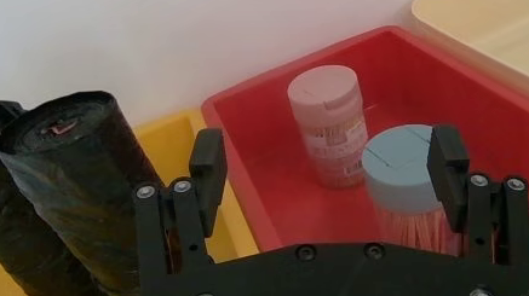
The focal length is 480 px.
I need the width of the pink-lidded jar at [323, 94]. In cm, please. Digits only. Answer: 4.7
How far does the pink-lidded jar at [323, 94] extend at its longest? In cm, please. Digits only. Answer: 9.4
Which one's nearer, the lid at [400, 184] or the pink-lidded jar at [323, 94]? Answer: lid
